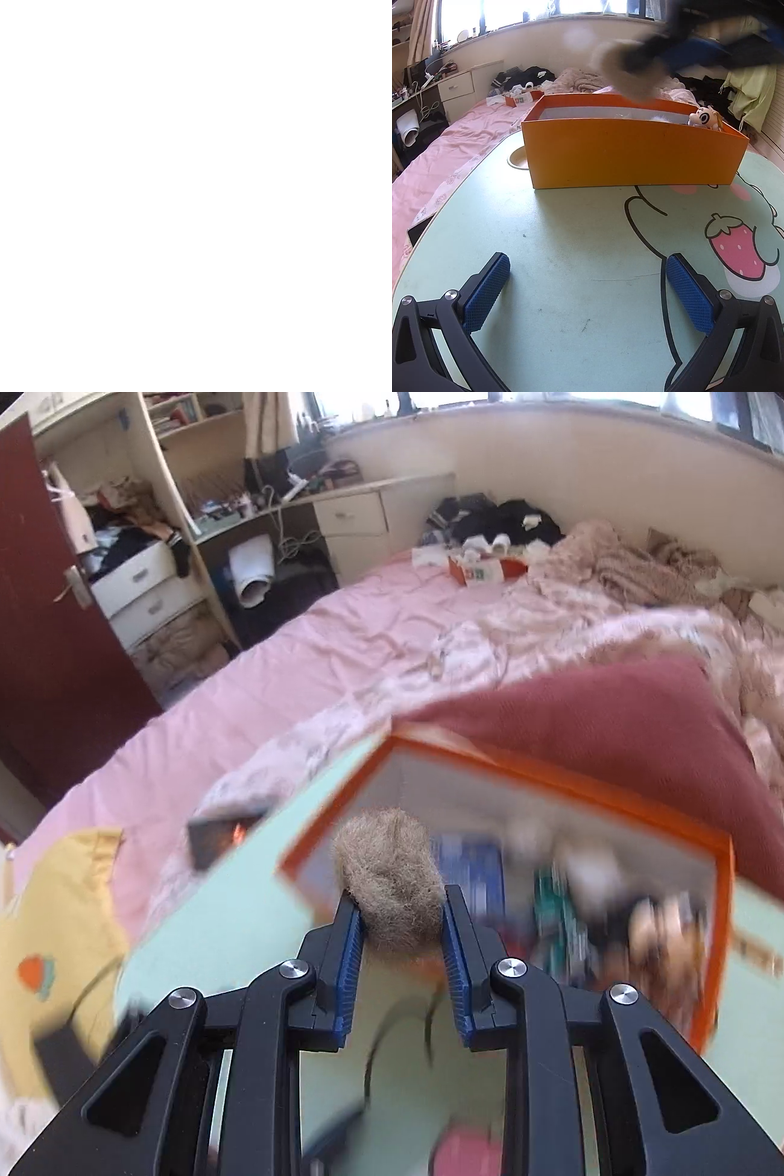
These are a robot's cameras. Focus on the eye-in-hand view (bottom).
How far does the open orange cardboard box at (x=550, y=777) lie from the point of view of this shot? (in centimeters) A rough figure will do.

21 cm from the camera.

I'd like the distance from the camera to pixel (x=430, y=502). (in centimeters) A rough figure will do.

About 108 cm.

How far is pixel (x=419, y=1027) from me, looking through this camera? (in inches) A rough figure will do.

It's 7 in away.

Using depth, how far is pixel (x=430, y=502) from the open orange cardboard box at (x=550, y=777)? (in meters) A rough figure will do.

Looks like 1.36 m.

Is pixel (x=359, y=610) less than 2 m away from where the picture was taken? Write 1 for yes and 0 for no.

1

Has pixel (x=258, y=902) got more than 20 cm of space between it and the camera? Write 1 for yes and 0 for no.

1

